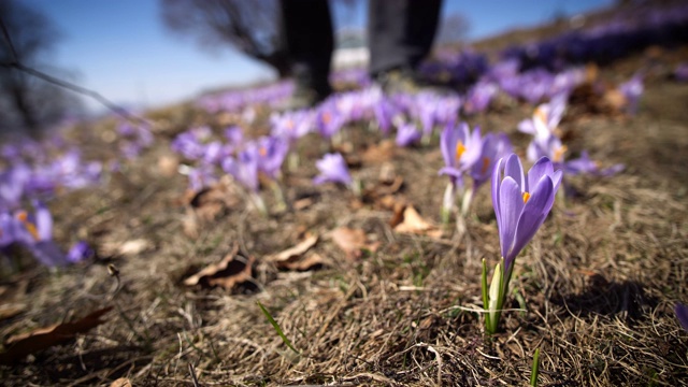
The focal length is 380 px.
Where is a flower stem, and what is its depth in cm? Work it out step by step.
Pixel: (447, 203)
Endpoints: (445, 225), (452, 182)
Size in the image = sqrt((452 - 445)^2 + (225 - 182)^2) = 44 px
True size ≈ 2.9 cm
Depth = focal length * true size / size in the image = 380 * 2.9 / 44 = 25.0 cm
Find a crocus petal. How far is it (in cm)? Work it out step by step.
Pixel: (532, 216)
Endpoints: (507, 266), (549, 178)
Size in the image = sqrt((549 - 507)^2 + (266 - 178)^2) = 98 px
True size ≈ 4.1 cm
Depth = focal length * true size / size in the image = 380 * 4.1 / 98 = 15.9 cm
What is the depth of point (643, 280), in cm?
19.2
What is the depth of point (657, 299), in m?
0.182
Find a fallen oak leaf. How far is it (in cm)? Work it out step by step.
Pixel: (224, 272)
Endpoints: (184, 284), (253, 262)
Size in the image = sqrt((253 - 184)^2 + (284 - 262)^2) = 72 px
True size ≈ 4.8 cm
Depth = focal length * true size / size in the image = 380 * 4.8 / 72 = 25.3 cm
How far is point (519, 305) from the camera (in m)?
0.187
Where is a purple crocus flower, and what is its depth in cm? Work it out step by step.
Pixel: (521, 201)
Endpoints: (505, 271), (541, 158)
Size in the image = sqrt((541 - 505)^2 + (271 - 158)^2) = 119 px
True size ≈ 5.0 cm
Depth = focal length * true size / size in the image = 380 * 5.0 / 119 = 16.0 cm
